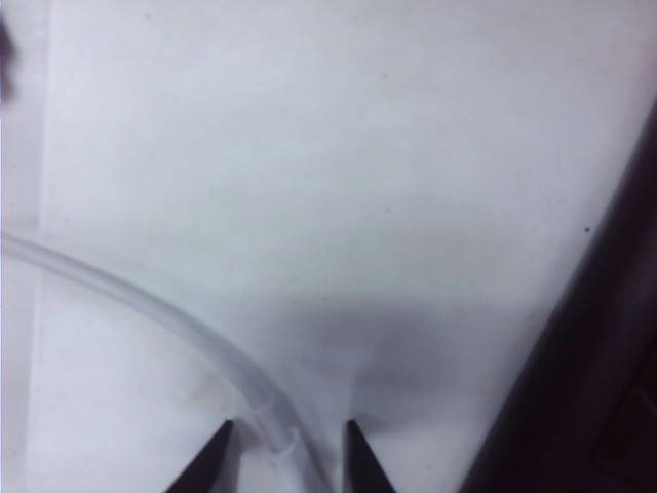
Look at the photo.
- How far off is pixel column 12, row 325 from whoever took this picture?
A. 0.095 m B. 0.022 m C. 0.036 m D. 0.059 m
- A
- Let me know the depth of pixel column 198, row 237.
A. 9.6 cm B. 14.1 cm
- A
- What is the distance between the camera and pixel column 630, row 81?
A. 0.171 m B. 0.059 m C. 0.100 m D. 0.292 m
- C
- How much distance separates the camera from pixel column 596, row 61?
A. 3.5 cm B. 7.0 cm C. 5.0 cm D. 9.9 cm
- D
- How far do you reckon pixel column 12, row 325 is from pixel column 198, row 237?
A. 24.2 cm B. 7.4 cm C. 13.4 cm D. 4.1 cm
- D
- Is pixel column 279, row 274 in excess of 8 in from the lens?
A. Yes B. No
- B
